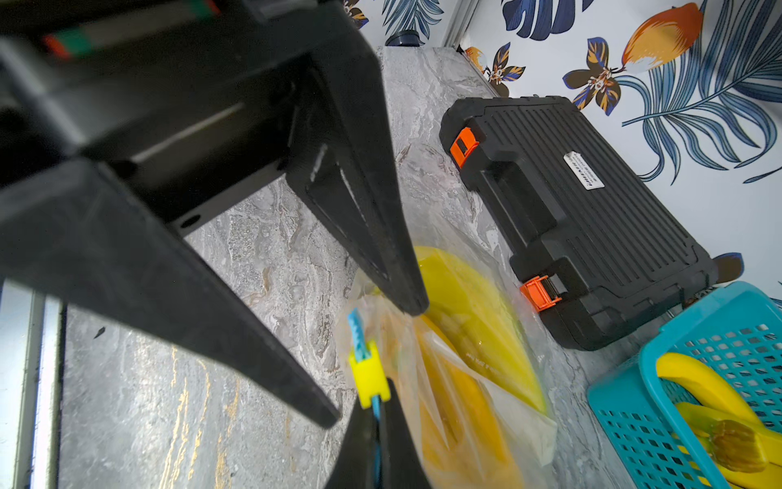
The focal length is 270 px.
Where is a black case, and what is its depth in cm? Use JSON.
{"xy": [571, 212], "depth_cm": 36.3}
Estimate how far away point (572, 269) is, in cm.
31.9
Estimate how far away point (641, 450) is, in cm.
27.0
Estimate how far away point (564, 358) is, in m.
0.349
